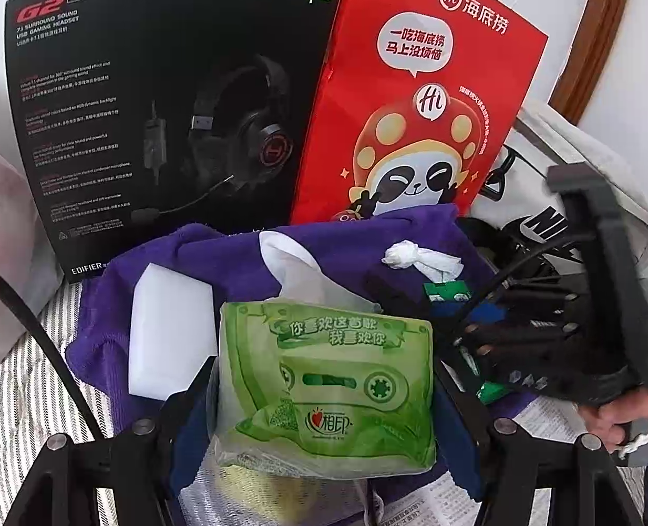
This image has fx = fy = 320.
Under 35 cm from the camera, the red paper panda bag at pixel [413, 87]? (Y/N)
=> Y
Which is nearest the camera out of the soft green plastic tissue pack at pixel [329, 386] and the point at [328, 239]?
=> the soft green plastic tissue pack at pixel [329, 386]
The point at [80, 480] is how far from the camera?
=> around 5.2 cm
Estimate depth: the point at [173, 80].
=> around 15.6 cm
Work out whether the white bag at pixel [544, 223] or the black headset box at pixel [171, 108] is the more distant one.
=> the white bag
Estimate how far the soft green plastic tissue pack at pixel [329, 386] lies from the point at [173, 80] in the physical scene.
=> around 18.5 cm
